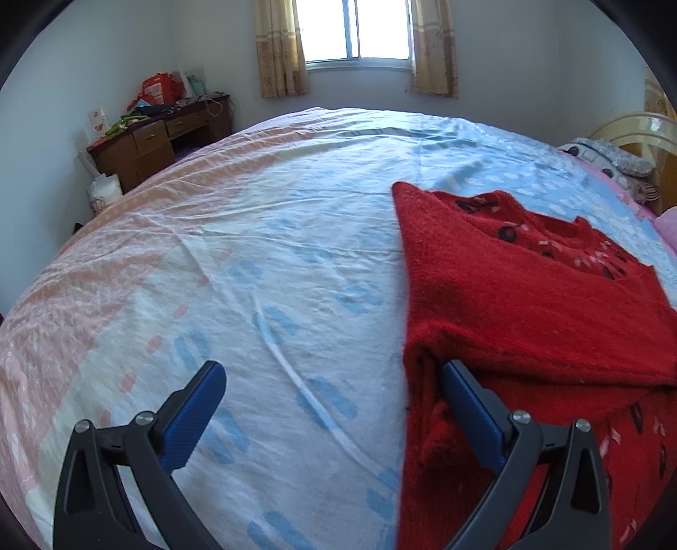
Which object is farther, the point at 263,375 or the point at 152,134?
the point at 152,134

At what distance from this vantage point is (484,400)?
0.071 metres

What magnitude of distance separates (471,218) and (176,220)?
317mm

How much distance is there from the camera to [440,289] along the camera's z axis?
0.411ft

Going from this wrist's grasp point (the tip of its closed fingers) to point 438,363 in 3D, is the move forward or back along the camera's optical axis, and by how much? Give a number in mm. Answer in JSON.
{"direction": "back", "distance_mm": 25}

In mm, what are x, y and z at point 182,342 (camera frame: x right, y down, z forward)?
(-93, 34, 139)

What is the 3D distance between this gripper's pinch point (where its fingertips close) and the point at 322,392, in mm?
21

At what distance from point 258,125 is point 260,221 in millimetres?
831

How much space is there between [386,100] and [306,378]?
6.966 feet

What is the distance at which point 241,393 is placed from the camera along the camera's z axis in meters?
0.118

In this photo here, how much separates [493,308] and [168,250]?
0.267 meters

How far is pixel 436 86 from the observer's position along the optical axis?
1.298 meters

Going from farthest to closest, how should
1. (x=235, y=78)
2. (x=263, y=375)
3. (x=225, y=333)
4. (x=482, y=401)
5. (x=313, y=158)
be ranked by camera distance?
(x=235, y=78) > (x=313, y=158) > (x=225, y=333) > (x=263, y=375) > (x=482, y=401)

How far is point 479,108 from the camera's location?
4.440 feet

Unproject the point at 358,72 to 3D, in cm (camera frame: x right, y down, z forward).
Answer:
(21.0, -164.5, 145.8)

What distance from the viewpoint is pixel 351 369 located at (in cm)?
12.7

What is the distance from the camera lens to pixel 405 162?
34.5cm

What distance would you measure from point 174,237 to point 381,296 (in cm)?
21.3

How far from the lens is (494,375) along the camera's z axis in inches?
3.83

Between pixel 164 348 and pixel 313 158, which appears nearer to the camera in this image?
pixel 164 348

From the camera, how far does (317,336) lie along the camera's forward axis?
143 millimetres

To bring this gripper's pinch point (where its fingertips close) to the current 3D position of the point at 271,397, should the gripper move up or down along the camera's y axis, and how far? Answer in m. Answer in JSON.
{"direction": "down", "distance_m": 0.019}

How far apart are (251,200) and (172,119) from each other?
170.6 cm

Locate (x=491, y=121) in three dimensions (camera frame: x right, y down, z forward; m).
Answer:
(1.232, -1.276, 1.390)

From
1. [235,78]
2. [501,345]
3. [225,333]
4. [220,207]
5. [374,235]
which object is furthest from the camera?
[235,78]

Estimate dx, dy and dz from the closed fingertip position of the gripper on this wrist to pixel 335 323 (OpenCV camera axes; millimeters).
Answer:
(3, -14, 19)

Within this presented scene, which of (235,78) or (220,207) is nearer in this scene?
(220,207)
